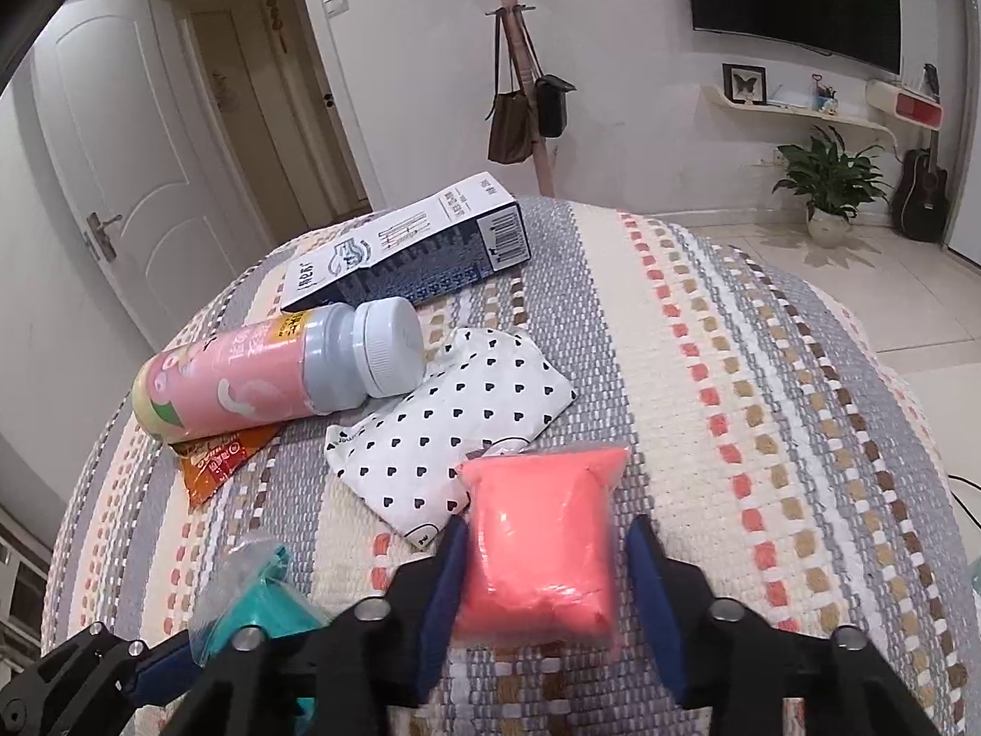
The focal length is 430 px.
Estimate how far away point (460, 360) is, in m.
0.171
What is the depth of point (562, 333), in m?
0.187
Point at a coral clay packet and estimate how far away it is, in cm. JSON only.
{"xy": [541, 543], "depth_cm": 10.7}
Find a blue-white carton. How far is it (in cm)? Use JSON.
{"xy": [413, 250], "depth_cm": 19.2}
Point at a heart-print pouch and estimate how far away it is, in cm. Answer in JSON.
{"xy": [446, 418], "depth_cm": 15.1}
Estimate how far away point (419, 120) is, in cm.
125.9
